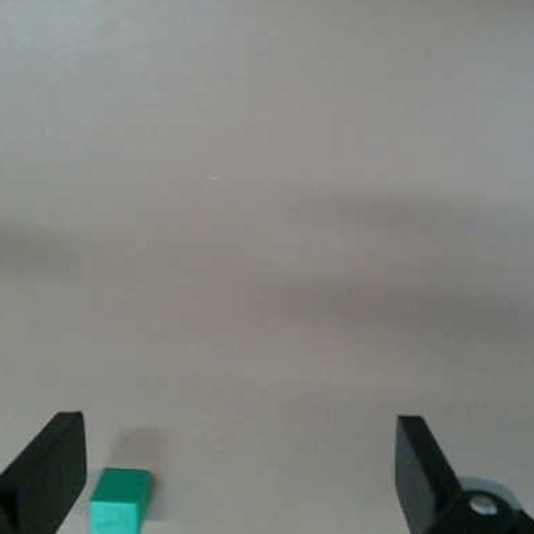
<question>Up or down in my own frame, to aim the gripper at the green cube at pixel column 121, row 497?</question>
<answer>Shift down.</answer>
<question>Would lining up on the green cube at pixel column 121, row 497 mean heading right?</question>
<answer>no</answer>
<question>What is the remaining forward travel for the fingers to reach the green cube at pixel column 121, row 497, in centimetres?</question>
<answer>Close to 34.3 cm.</answer>
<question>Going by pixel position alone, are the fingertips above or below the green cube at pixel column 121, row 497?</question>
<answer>The fingertips appear above the green cube at pixel column 121, row 497 in the photo.</answer>
